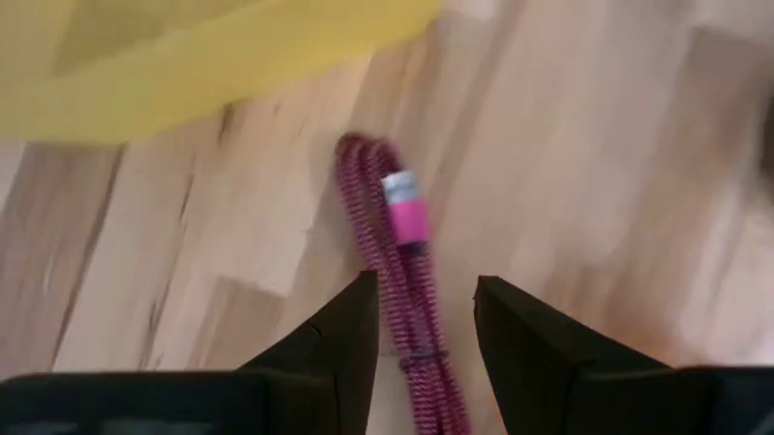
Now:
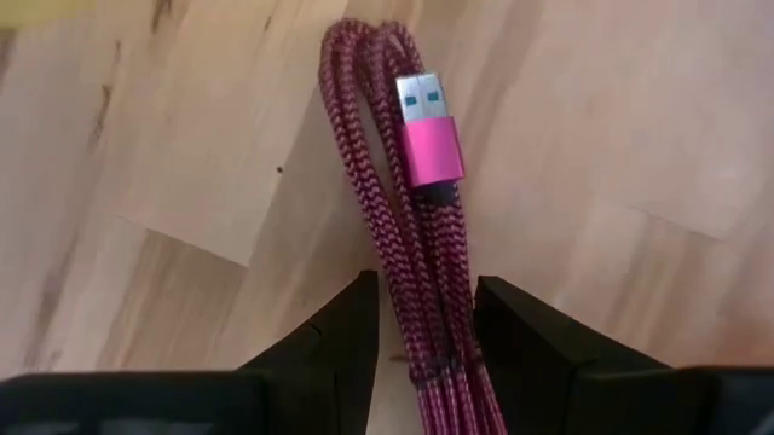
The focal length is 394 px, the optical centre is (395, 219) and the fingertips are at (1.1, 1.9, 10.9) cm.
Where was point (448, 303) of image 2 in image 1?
[422, 318]
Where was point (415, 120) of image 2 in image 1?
[397, 201]
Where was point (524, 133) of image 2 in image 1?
[469, 203]
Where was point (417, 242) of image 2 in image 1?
[401, 275]
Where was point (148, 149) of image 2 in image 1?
[217, 220]
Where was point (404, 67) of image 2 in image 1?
[390, 164]
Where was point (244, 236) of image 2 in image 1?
[284, 277]
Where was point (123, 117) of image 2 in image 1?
[201, 199]
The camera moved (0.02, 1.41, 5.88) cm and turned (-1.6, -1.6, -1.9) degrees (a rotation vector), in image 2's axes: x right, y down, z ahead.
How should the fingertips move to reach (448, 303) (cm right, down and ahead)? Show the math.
Match in image 1: (422, 318)
Lens distortion: small
With the camera's turn undone = (422, 318) rotated by (1.6, 1.6, 1.9) degrees = (430, 308)
Disparity in x = 430 − 448 = -18 px
Pixels from centre = 430 − 395 = 35 px
Depth = (focal length × move right − pixels from centre × move ahead) ÷ disparity = (394 × 0.02 − 35 × 5.88) ÷ (-18) = (7.88 − 205.8) ÷ (-18) = -197.92 ÷ (-18) = 11.0 cm
Right of the camera = (x − centre x) × depth ÷ focal length = (448 − 395) × 11.0 ÷ 394 = 1.5 cm
Down from the camera = (y − centre y) × depth ÷ focal length = (303 − 219) × 11.0 ÷ 394 = 2.3 cm
From the fingertips = (right, down, depth) − fingertips = (1.5, 2.3, 11.0) − (1.1, 1.9, 10.9) = (0.4, 0.4, 0.1) cm
Would the fingertips close on that exact spot? yes
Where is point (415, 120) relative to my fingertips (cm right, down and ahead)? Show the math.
Match in image 1: (397, 201)
Lens distortion: small
With the camera's turn undone = (397, 201) rotated by (1.6, 1.6, 1.9) degrees = (409, 190)
Disparity in y = 190 − 120 = 70 px
Pixels from centre = 190 − 219 = -29 px
Depth = (focal length × move down − pixels from centre × move ahead) ÷ disparity = (394 × 1.41 − (-29) × 5.88) ÷ 70 = (555.54 − (-170.52)) ÷ 70 = 726.06 ÷ 70 = 10.4 cm
Right of the camera = (x − centre x) × depth ÷ focal length = (415 − 395) × 10.4 ÷ 394 = 0.5 cm
Down from the camera = (y − centre y) × depth ÷ focal length = (120 − 219) × 10.4 ÷ 394 = -2.6 cm
From the fingertips = (right, down, depth) − fingertips = (0.5, -2.6, 10.4) − (1.1, 1.9, 10.9) = (-0.6, -4.5, -0.5) cm
Would the fingertips close on that exact spot? no
